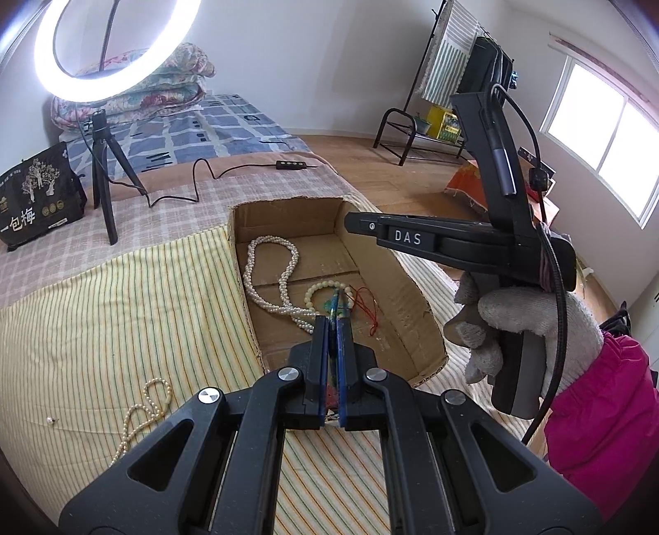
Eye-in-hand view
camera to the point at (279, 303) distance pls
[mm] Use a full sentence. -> Seen from the camera, the point at (279, 303) lies at a depth of 276 mm.
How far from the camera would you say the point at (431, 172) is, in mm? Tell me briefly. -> The scene depth at the point at (431, 172) is 1794 mm.
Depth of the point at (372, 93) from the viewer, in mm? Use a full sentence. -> In camera coordinates, the point at (372, 93) has a depth of 1687 mm.
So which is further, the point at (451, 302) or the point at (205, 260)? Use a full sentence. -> Comparing the point at (205, 260) and the point at (451, 302), the more distant object is the point at (451, 302).
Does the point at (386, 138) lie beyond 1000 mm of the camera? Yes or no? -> Yes
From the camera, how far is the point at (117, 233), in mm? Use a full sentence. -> Along the camera's viewing axis, the point at (117, 233) is 288 mm out.
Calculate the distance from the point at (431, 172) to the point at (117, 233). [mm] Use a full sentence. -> The real-world distance between the point at (431, 172) and the point at (117, 233) is approximately 1979 mm.
